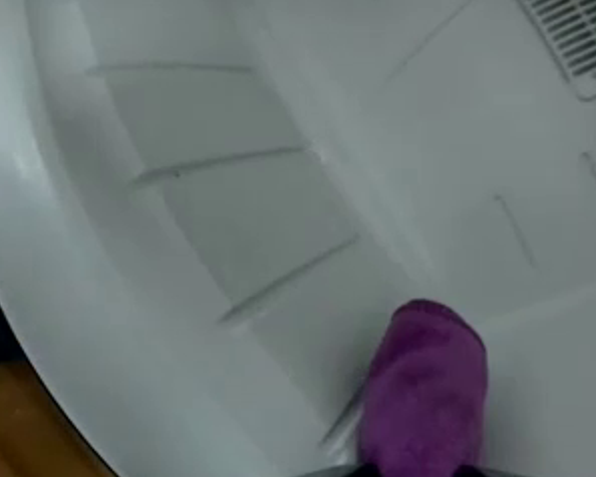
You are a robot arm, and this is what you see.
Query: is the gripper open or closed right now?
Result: closed on something soft
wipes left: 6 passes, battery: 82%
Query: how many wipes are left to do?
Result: 6 passes
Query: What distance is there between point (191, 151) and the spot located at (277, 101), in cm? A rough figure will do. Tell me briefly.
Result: Approximately 9 centimetres.
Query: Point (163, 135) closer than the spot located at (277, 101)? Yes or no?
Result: yes
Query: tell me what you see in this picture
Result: a soft purple fabric item is at the gripper, over a smooth white curved surface with raised ridges and a slotted grille in the top right corner.
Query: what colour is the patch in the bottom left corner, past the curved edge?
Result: brown
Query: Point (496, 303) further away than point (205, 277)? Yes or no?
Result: yes
